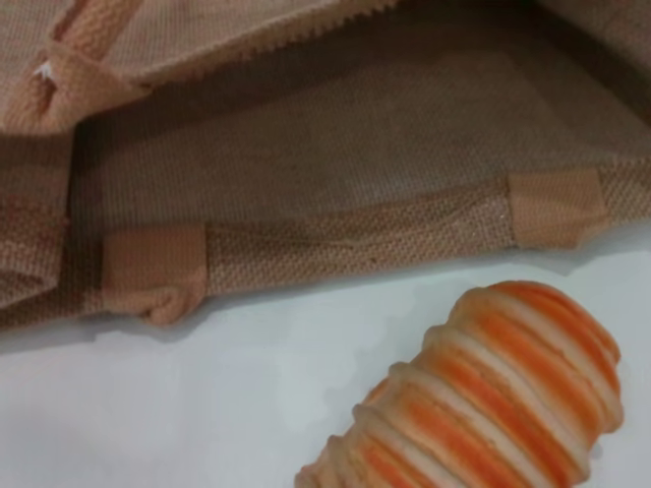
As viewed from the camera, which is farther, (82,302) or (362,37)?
(362,37)

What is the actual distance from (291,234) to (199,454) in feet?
0.253

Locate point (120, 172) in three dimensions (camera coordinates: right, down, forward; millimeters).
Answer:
(-74, -26, 218)

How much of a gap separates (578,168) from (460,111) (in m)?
0.051

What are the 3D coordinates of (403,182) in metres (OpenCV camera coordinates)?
(0.026, -0.023, 0.228)

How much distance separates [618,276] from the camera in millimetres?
218

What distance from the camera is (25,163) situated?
0.186m

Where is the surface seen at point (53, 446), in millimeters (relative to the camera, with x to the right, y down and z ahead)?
(-78, 56, 173)

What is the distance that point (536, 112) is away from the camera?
0.249 m

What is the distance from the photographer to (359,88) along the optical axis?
0.253 metres

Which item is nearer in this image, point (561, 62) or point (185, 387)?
point (185, 387)

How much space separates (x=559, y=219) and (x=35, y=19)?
0.213 meters

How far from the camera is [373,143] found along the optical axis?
0.237 meters

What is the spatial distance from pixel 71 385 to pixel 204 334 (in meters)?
0.041

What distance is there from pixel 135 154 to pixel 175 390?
8.9cm

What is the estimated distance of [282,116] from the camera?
24.2cm

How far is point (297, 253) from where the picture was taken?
209 millimetres

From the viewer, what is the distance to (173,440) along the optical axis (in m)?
0.177

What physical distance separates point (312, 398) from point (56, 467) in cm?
7.3

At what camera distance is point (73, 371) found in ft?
0.610
